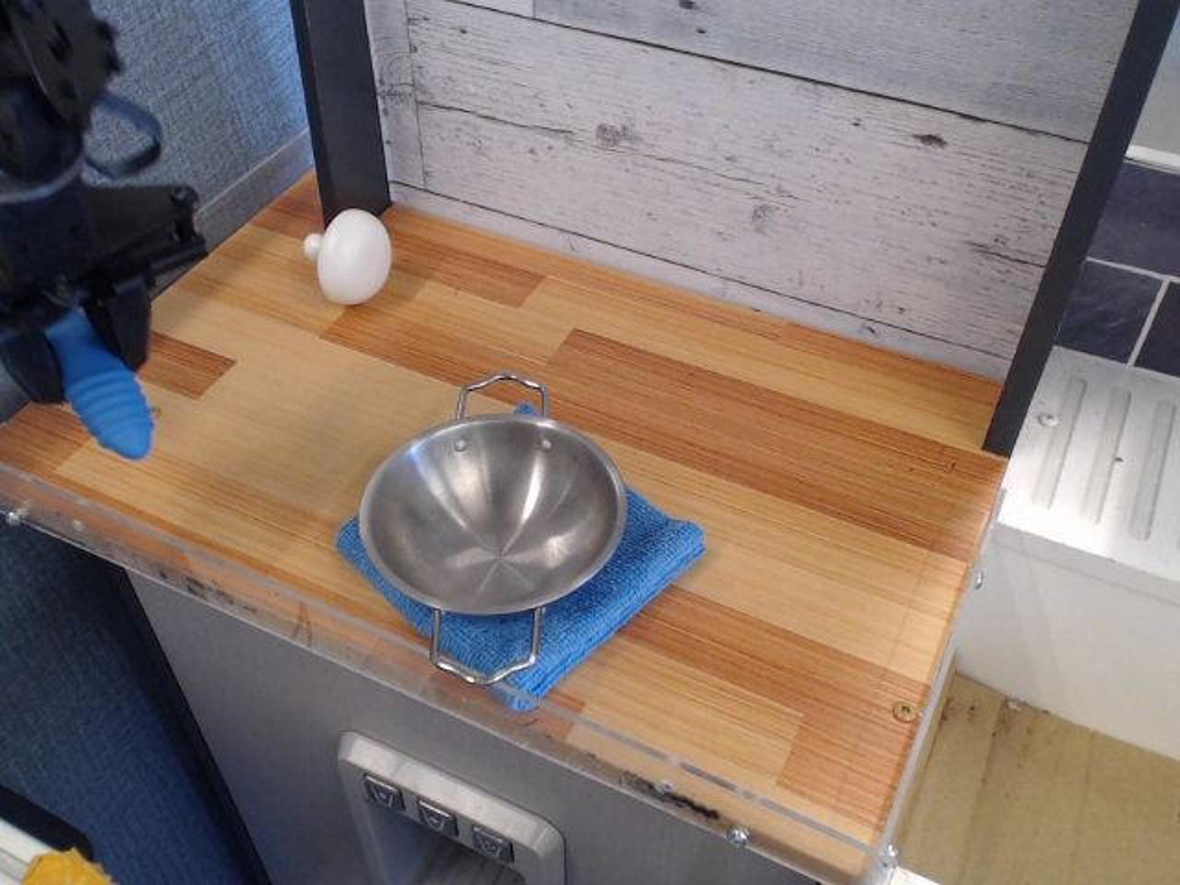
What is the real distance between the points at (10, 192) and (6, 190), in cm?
0.1
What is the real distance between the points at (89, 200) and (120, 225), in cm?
1.5
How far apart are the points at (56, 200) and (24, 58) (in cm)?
5.0
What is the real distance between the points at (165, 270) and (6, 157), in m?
0.086
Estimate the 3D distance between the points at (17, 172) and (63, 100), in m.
0.029
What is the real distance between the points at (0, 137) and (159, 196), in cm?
7.5
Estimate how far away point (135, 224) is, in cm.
36.8
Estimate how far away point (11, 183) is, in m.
0.312
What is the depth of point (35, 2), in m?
0.273
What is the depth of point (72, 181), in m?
0.322
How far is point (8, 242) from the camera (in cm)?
33.2
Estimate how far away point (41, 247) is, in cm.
34.2
